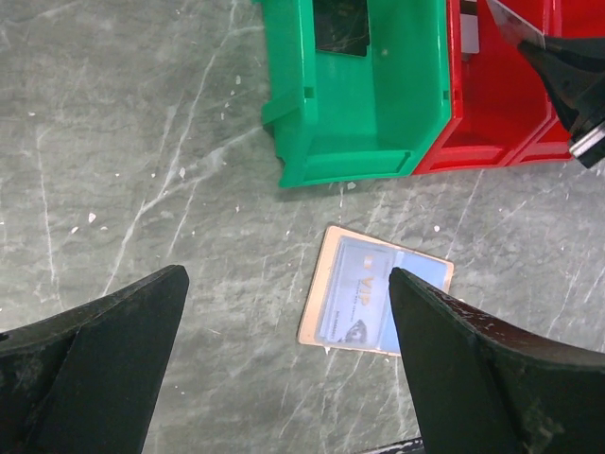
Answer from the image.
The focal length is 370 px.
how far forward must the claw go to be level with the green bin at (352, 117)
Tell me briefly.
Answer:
The green bin: 20.3 cm.
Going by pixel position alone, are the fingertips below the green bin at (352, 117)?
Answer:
Yes.
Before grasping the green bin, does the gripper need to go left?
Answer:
no
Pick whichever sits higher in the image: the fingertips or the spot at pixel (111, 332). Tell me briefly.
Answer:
In the image, the fingertips appear higher than the spot at pixel (111, 332).
